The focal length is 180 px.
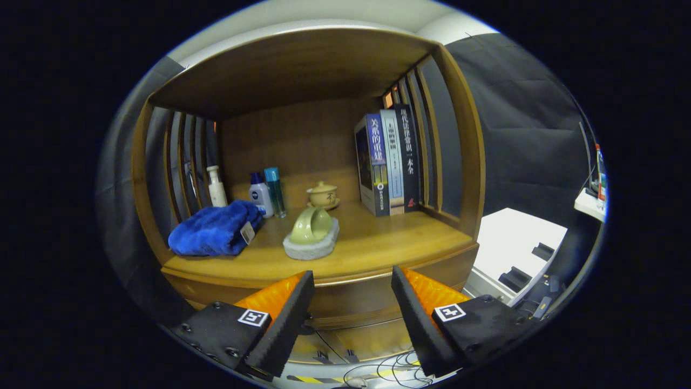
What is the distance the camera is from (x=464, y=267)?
0.720ft

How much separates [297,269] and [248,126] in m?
0.531

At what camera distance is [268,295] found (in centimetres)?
9.2

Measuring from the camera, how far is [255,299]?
84 mm

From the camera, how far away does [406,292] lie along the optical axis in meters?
0.098

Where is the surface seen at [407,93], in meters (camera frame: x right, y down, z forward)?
(0.137, -0.295, 0.331)

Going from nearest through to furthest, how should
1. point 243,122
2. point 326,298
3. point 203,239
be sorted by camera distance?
point 326,298
point 203,239
point 243,122

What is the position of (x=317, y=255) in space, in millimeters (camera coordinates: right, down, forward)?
(-47, 88, 240)

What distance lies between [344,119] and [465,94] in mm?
404

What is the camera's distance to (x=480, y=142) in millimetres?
181

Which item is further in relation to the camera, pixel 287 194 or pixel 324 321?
pixel 287 194

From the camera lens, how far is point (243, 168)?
1.631 feet

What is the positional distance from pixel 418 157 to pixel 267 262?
37.7cm

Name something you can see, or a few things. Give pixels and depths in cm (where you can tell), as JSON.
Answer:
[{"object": "countertop", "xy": [388, 243], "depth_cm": 26.4}, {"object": "small dark knob", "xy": [307, 327]}, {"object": "blue towel", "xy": [213, 228], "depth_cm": 23.3}, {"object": "lidded cup", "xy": [323, 195], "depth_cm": 45.6}]

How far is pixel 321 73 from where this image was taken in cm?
29.4

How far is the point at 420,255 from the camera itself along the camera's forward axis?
0.710 feet

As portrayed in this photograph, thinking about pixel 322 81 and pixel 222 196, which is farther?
pixel 222 196

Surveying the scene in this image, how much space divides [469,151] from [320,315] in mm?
344
